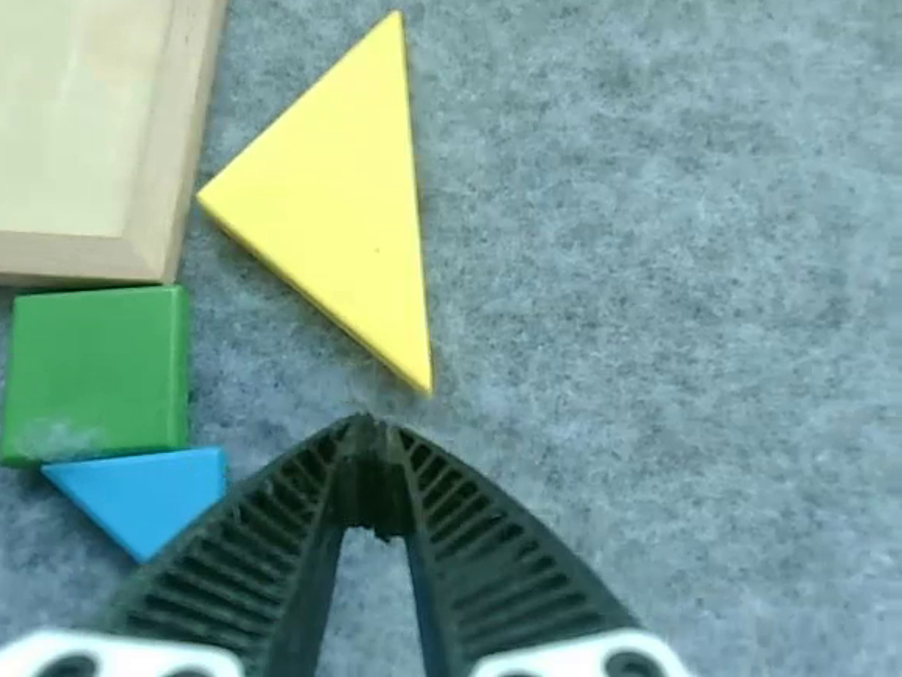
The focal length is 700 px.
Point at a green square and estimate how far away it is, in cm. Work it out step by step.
Position in the image: (98, 357)
Endpoints: (7, 381), (186, 371)
Size in the image = √((186 − 7)² + (381 − 371)²) = 179 px
Physical size ≈ 3.5 cm
Depth = focal length × physical size / size in the image = 700 × 3.5 / 179 = 13.7 cm
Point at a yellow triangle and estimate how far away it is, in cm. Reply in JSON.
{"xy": [319, 201], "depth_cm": 15.4}
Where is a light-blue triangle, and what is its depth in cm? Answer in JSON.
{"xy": [143, 497], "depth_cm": 13.5}
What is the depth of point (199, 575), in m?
0.09
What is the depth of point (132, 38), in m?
0.17
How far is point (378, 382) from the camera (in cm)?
15.1
